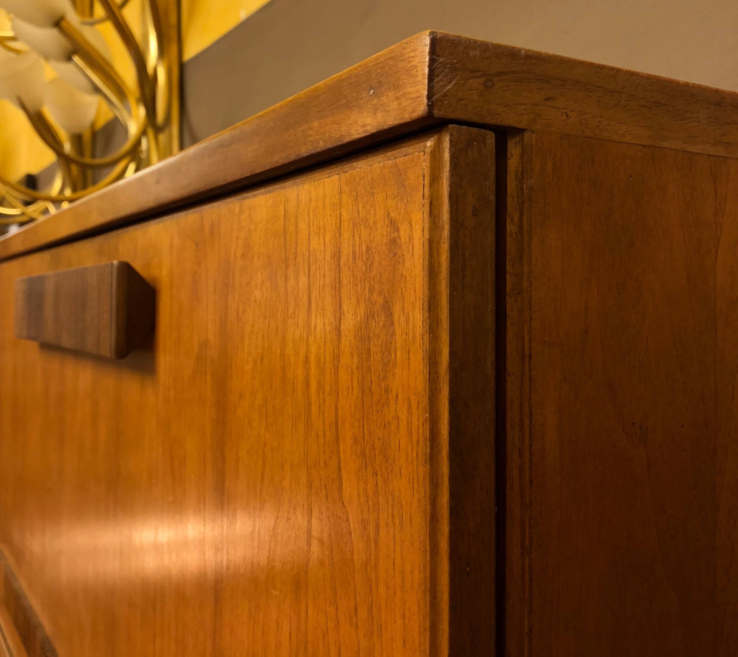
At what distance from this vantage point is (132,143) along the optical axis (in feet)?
3.48

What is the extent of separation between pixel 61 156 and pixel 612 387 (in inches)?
39.9

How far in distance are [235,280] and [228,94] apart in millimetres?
770

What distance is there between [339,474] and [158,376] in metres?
0.17

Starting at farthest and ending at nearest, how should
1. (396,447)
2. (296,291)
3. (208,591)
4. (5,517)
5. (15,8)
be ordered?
(15,8) > (5,517) > (208,591) > (296,291) > (396,447)

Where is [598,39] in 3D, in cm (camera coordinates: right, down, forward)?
(17, -22, 46)

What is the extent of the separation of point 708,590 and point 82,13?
1.56 metres

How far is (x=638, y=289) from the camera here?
232 mm

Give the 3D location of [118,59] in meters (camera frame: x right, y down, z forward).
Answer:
(-0.55, -0.59, 1.35)

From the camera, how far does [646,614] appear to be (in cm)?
24

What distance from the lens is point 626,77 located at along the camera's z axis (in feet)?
0.73

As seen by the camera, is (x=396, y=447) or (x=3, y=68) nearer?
(x=396, y=447)

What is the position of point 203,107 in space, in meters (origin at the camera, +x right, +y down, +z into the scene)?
(-0.28, -0.37, 1.03)

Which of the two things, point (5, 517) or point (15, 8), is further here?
point (15, 8)

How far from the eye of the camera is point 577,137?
22 centimetres

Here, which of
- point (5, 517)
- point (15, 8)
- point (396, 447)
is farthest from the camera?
point (15, 8)

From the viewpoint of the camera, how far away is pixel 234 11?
3.08 ft

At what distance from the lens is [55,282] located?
1.51 ft

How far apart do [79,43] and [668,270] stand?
1.05 m

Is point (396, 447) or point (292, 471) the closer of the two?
point (396, 447)

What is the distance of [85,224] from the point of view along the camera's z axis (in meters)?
0.45

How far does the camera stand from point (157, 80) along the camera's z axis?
111cm

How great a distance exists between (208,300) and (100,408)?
0.61 ft
